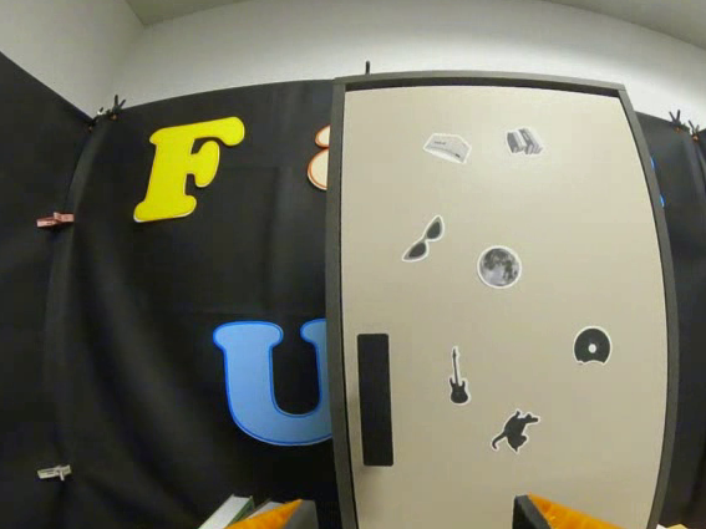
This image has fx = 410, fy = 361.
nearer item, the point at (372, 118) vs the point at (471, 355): point at (471, 355)
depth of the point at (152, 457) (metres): 0.764
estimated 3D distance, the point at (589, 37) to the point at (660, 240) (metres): 1.232
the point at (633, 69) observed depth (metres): 0.977
